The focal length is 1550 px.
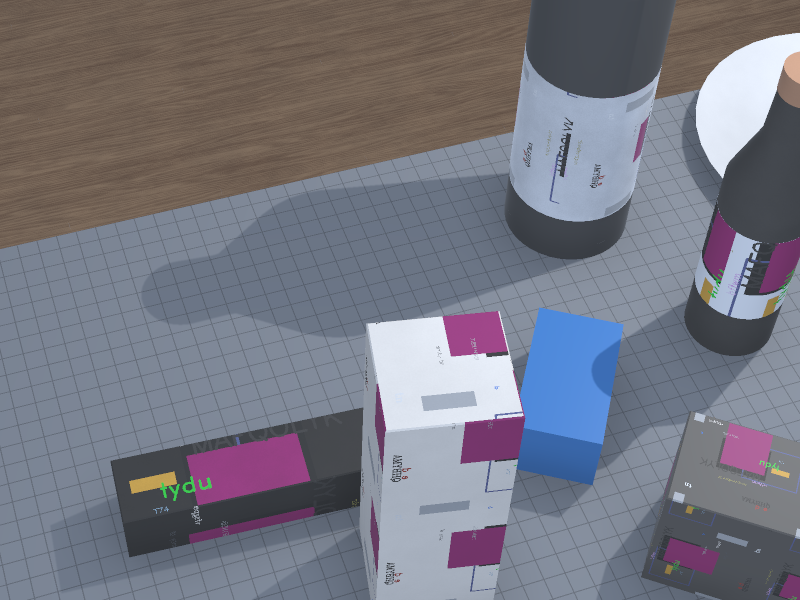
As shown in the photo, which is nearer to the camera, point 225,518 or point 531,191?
point 225,518

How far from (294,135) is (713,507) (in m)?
1.55

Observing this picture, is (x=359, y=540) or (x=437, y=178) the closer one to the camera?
(x=359, y=540)

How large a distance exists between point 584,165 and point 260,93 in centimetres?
143.1

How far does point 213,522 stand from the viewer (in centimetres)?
92.0

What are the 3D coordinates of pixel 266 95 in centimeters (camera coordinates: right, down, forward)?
(-20.5, -31.5, 238.1)

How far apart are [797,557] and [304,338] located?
35.3 centimetres

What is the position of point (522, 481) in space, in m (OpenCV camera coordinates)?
(0.077, 0.114, 0.969)

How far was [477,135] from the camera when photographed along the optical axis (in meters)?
2.34

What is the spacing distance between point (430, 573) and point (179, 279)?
1.016 ft

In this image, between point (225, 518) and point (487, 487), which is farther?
point (225, 518)

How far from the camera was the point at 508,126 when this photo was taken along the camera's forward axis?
2358mm

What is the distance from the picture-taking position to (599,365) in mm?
970

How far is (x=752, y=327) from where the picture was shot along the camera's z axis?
1.01 metres

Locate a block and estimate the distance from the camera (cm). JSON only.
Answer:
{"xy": [567, 394], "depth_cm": 95.5}

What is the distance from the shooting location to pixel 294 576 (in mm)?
921

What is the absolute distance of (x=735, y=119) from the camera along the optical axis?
1166 millimetres

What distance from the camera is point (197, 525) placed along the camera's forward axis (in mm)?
917
